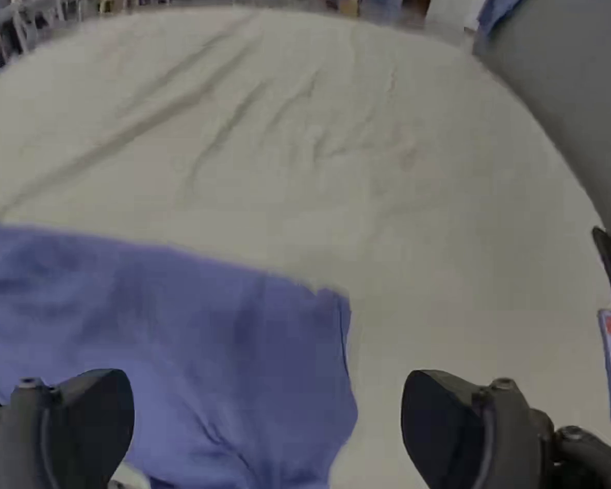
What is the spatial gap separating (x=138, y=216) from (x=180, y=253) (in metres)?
0.08

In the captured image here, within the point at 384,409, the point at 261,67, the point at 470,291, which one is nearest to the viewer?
the point at 384,409

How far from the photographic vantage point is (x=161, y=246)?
264 millimetres

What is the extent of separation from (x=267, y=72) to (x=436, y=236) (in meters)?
0.45

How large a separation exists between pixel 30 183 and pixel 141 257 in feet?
0.86

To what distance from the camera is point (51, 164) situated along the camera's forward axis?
1.025 ft

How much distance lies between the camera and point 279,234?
29.2cm

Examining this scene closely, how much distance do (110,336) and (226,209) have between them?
172mm

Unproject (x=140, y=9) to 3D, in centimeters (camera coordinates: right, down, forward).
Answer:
(-255.4, -392.5, 325.6)

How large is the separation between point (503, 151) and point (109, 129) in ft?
2.30

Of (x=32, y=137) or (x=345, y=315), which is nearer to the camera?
(x=345, y=315)

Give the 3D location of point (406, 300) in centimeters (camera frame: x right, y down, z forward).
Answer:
(9.6, 5.2, 26.7)

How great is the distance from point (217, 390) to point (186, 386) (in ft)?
0.08

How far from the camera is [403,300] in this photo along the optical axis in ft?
0.88

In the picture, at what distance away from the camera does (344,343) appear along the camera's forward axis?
0.22m

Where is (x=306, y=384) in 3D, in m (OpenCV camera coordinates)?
(0.003, 0.103, 0.201)

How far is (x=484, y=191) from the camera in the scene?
38.6 centimetres

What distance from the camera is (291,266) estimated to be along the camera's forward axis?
0.27m

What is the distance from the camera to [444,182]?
1.244ft

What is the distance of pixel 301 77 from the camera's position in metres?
0.52

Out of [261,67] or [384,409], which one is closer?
[384,409]

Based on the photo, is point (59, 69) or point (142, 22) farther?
point (142, 22)

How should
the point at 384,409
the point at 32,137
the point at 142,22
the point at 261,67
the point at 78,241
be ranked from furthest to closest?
1. the point at 142,22
2. the point at 261,67
3. the point at 32,137
4. the point at 78,241
5. the point at 384,409
